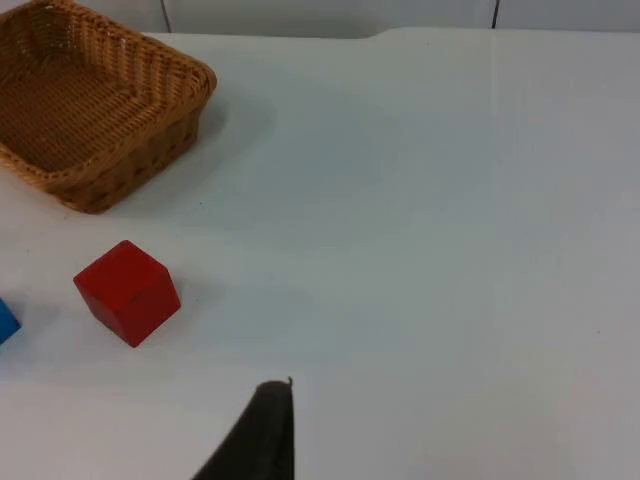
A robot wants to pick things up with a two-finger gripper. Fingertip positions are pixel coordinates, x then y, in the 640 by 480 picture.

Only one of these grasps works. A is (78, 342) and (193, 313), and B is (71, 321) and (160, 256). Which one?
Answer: B

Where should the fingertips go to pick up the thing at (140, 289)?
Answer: [[75, 315], [186, 283]]

